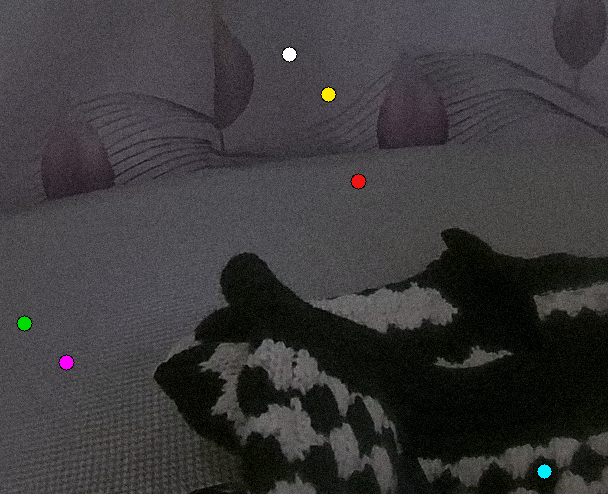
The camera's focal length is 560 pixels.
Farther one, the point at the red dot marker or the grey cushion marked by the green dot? the point at the red dot marker
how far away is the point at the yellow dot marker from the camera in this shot 37.2cm
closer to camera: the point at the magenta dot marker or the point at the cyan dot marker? the point at the cyan dot marker
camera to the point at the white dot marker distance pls 35.1cm
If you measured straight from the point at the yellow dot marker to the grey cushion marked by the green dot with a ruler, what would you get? 24.2cm
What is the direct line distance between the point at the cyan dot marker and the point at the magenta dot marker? 20.4cm
